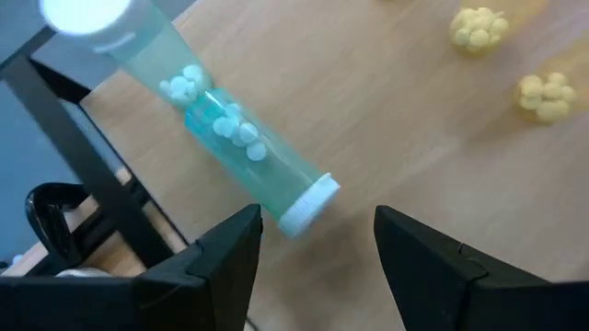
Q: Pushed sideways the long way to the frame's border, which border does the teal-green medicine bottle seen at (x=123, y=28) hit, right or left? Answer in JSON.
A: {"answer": "right"}
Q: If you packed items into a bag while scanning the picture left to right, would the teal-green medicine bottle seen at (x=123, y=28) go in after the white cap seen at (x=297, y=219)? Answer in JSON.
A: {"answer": "no"}
